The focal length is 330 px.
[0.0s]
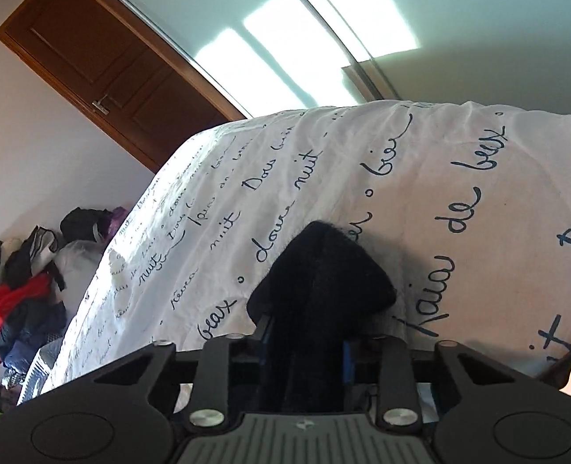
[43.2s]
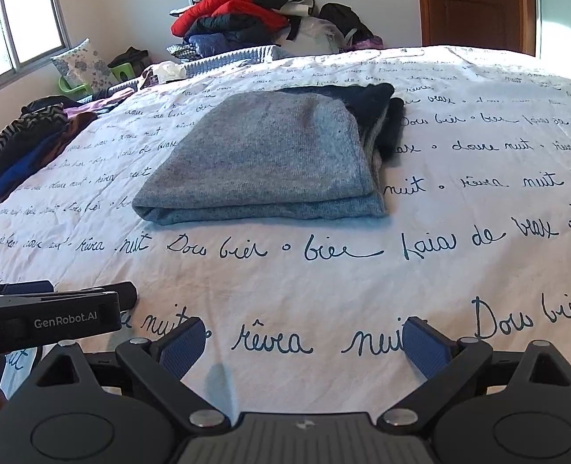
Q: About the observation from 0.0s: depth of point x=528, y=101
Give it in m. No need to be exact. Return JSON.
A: {"estimate_m": 0.50}
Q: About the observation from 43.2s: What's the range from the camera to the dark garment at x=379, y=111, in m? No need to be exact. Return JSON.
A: {"estimate_m": 0.30}
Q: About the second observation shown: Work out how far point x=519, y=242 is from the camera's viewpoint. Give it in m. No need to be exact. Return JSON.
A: {"estimate_m": 0.18}
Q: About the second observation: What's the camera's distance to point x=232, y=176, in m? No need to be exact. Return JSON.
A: {"estimate_m": 0.27}
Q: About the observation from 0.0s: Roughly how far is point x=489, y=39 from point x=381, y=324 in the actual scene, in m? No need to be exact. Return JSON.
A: {"estimate_m": 0.62}
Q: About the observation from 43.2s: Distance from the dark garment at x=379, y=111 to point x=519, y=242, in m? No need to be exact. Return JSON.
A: {"estimate_m": 0.19}
